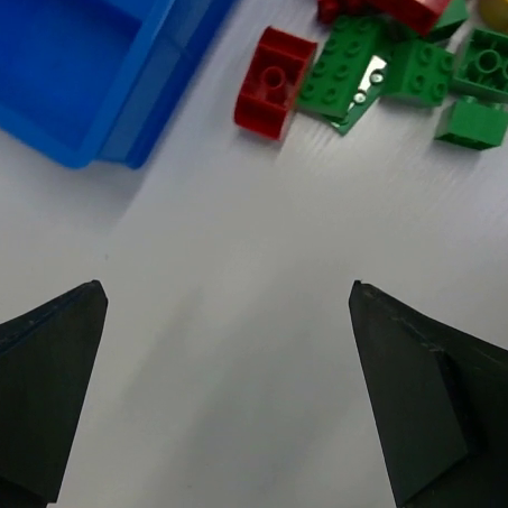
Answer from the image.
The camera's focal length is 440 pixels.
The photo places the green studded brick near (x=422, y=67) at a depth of 256 mm.
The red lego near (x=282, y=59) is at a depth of 258 mm.
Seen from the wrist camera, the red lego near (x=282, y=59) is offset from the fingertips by 30 mm right.
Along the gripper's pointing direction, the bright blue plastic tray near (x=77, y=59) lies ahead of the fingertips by 220 mm.
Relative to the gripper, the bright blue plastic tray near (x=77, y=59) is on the left.
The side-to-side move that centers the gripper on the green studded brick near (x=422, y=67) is 112 mm right.
